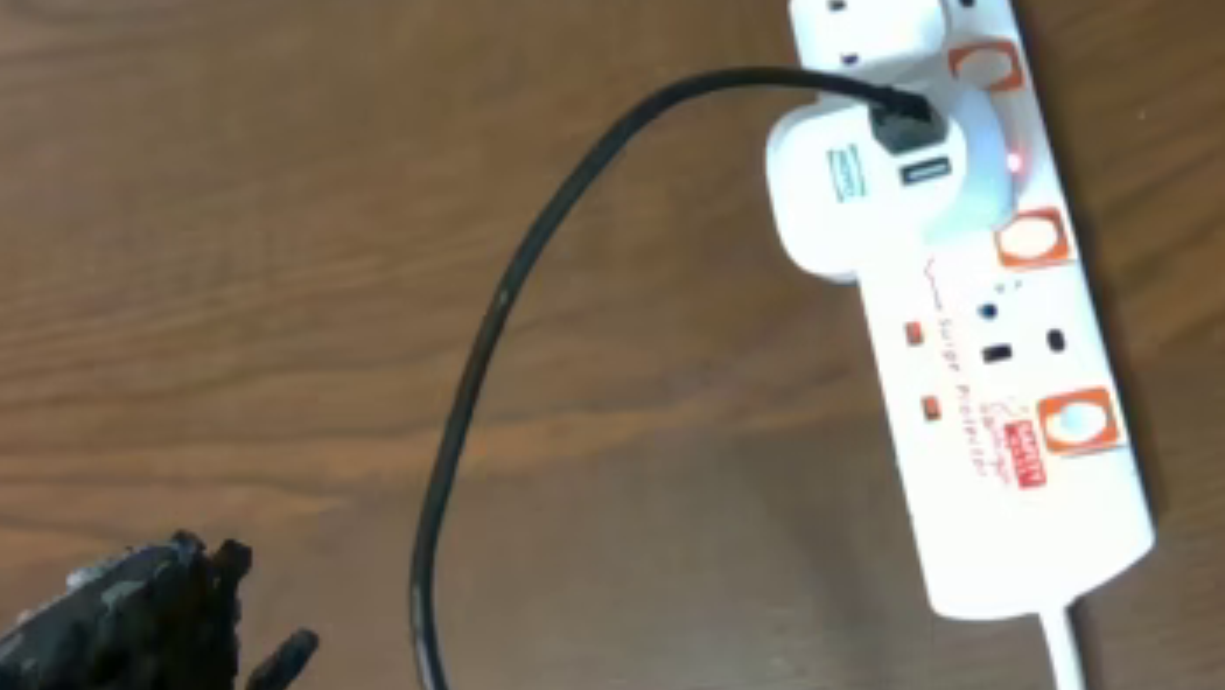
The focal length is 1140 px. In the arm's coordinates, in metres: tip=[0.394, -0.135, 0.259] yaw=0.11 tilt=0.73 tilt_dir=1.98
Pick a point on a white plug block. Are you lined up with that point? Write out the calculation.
White plug block: pixel (1013, 429)
Where the gripper would land, going straight down: (977, 526)
Offset right in the picture ~ 0.012 m
Offset up in the picture ~ 0.027 m
Picture right, in the arm's axes = (cos(yaw), sin(yaw)) = (cos(0.11), sin(0.11)) = (0.994, 0.110)
Picture up, in the arm's axes = (-sin(yaw), cos(yaw)) = (-0.110, 0.994)
Move = offset right * picture right + offset up * picture up = 0.012 * (0.994, 0.110) + 0.027 * (-0.110, 0.994) = (0.009, 0.028) m
New position = tip + move = (0.394, -0.135) + (0.009, 0.028) = (0.403, -0.107) m
Length of the move = sqrt(0.009**2 + 0.028**2) = 0.029 m
Lined up (within 0.02 m)? 0.029 >= 0.02, so no
